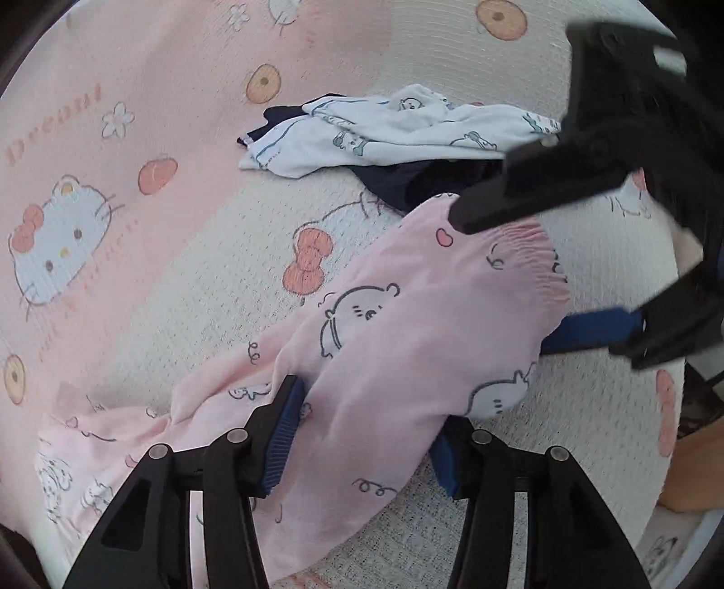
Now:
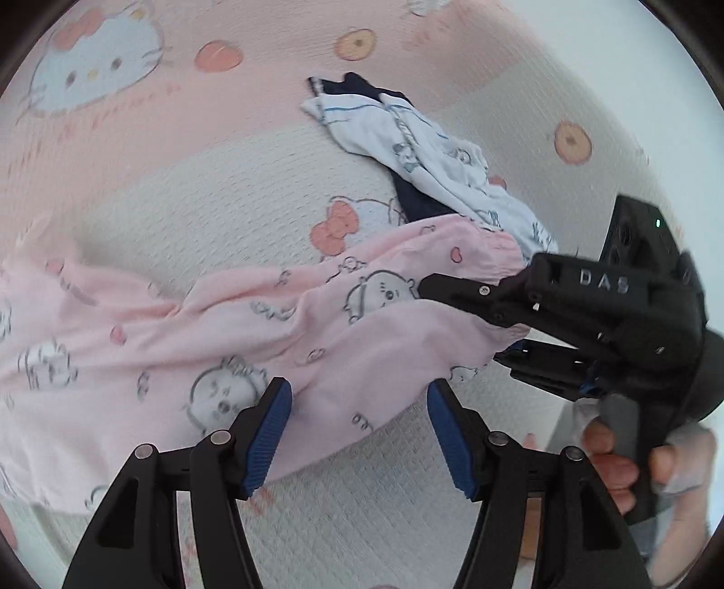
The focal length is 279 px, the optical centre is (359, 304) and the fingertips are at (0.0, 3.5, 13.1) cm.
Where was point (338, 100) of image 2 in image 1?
[266, 139]
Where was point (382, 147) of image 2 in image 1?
[324, 151]
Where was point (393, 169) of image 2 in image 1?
[348, 163]
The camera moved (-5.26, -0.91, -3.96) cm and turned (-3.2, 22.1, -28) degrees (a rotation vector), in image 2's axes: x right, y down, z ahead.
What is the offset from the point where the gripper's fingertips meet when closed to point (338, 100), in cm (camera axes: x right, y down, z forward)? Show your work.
Match in image 1: (266, 139)
Lens distortion: noticeable, but triangulation still works here
Corrected for the turn = (266, 139) rotated by (3.2, -22.1, 28) degrees = (243, 28)
Shift in x = 243 - 338 = -95 px
Pixels from centre = 243 - 359 = -116 px
Depth = (focal length * move right - pixels from centre * move ahead) / shift = (279 * (-5.26) - (-116) * (-3.96)) / (-95) = (-1467.54 - 459.36) / (-95) = -1926.9 / (-95) = 20.3 cm
Right of the camera ~ -1.9 cm
Down from the camera ~ -18.5 cm
From the fingertips = (right, down, depth) - fingertips = (-1.9, -18.5, 20.3) - (0.0, 3.5, 13.1) = (-1.9, -22.0, 7.2) cm
Between the fingers? no
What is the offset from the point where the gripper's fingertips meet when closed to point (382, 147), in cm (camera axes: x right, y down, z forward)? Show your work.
Match in image 1: (324, 151)
Lens distortion: noticeable, but triangulation still works here
Corrected for the turn = (324, 151) rotated by (3.2, -22.1, 28) degrees = (299, 92)
Shift in x = 299 - 382 = -83 px
Pixels from centre = 299 - 359 = -60 px
Depth = (focal length * move right - pixels from centre * move ahead) / shift = (279 * (-5.26) - (-60) * (-3.96)) / (-83) = (-1467.54 - 237.6) / (-83) = -1705.14 / (-83) = 20.5 cm
Right of the camera ~ 1.9 cm
Down from the camera ~ -13.1 cm
From the fingertips = (right, down, depth) - fingertips = (1.9, -13.1, 20.5) - (0.0, 3.5, 13.1) = (1.9, -16.6, 7.4) cm
Between the fingers? no
